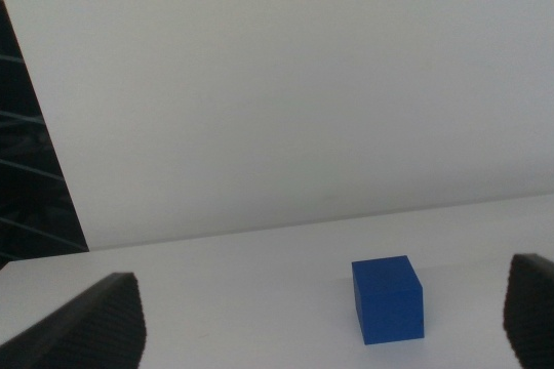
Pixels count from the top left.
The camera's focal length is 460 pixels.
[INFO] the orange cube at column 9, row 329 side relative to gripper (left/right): Can't see any orange cube
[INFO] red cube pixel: Not in frame
